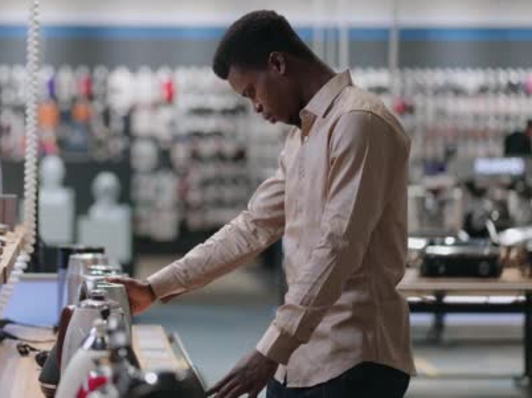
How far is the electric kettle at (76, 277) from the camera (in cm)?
409.8
